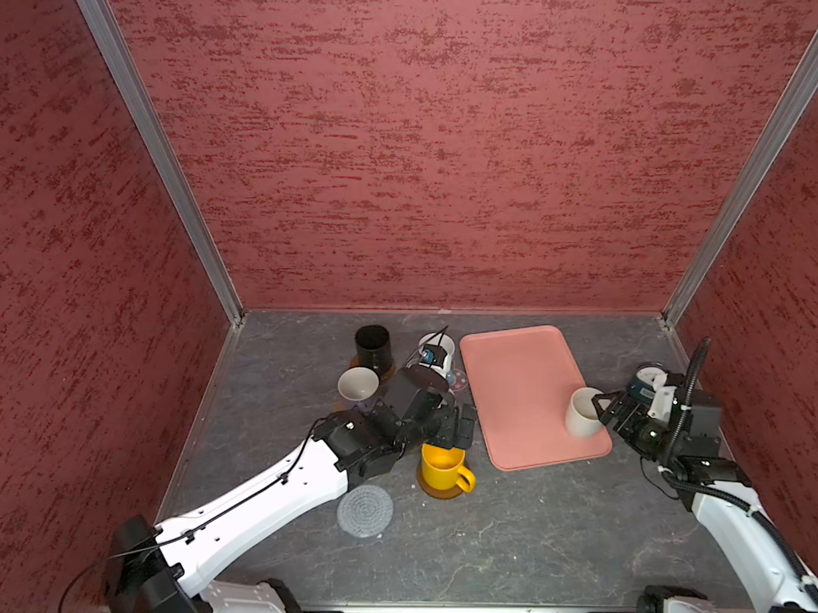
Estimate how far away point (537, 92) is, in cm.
82.5
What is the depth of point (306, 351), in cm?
114.2
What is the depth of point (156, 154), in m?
0.913
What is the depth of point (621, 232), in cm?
106.4
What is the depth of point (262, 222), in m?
1.053
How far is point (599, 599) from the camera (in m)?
0.804
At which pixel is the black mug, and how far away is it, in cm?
(373, 342), 104.0 cm
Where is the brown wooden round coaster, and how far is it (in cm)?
(441, 494), 91.1 cm
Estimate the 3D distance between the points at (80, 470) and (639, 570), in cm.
97.6
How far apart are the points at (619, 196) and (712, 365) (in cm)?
47.2
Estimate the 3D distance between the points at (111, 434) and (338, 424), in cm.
52.9
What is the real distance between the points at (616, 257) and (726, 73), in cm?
41.5
